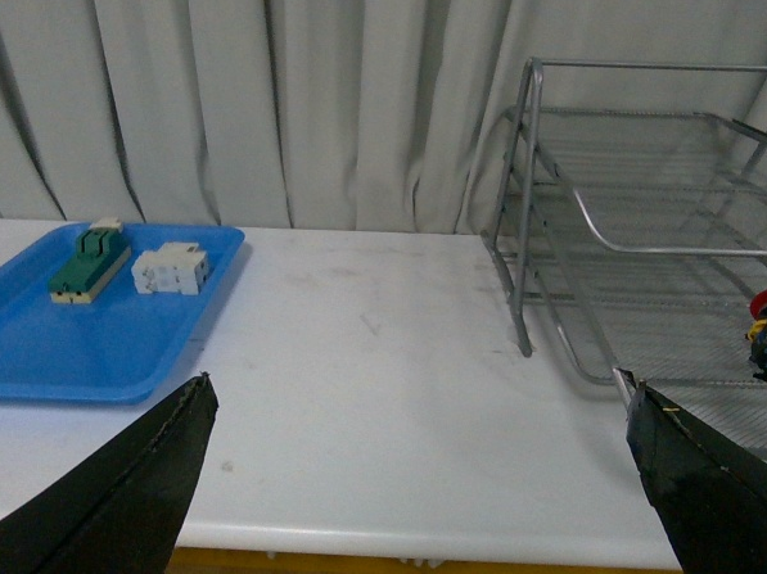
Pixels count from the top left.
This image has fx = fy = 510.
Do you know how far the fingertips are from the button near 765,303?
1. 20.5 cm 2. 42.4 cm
2
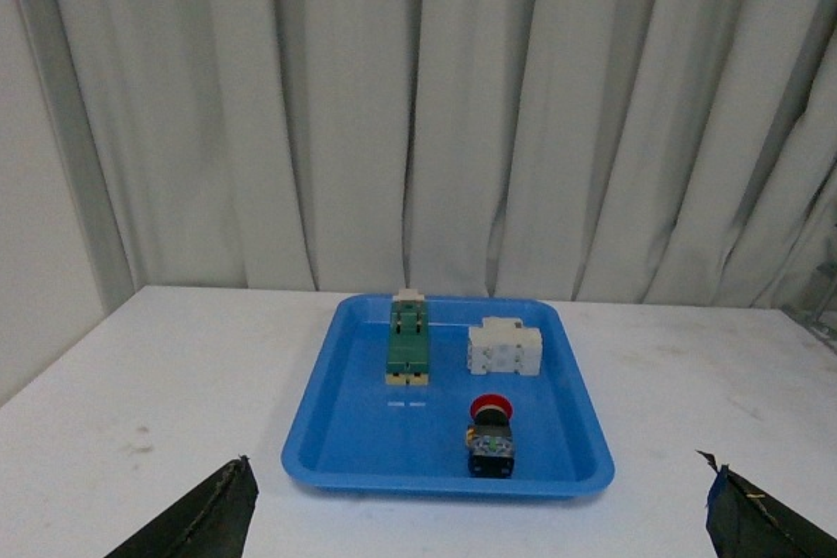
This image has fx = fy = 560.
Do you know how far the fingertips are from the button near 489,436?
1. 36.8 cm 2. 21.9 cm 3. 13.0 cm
1
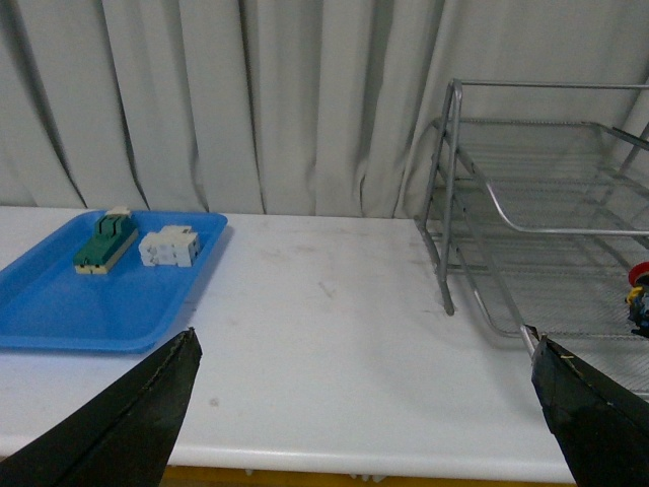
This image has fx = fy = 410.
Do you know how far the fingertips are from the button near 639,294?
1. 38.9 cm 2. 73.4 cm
1
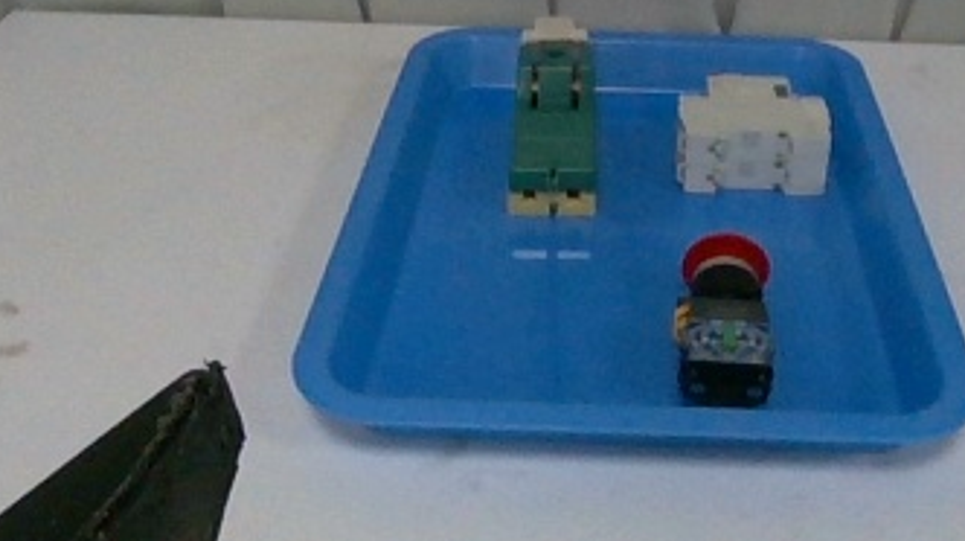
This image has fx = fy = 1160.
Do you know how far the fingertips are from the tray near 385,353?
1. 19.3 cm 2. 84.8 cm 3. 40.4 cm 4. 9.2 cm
3
